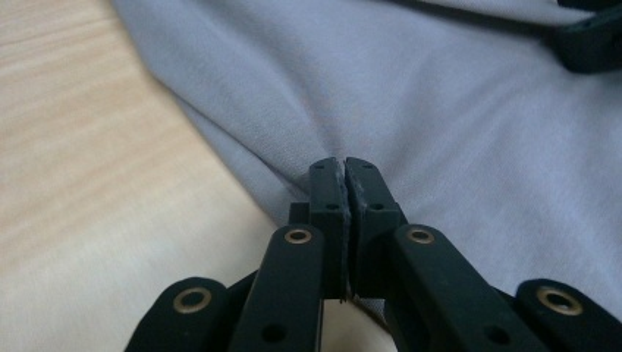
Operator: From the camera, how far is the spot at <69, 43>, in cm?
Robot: Around 15.3cm
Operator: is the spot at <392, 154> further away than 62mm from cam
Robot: Yes
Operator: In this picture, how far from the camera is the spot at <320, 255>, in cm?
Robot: Around 6.5cm
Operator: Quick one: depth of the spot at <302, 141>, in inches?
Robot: Around 4.3in
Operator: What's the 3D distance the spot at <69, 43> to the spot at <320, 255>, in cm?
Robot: Around 16.9cm
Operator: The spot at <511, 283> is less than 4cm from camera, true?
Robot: No
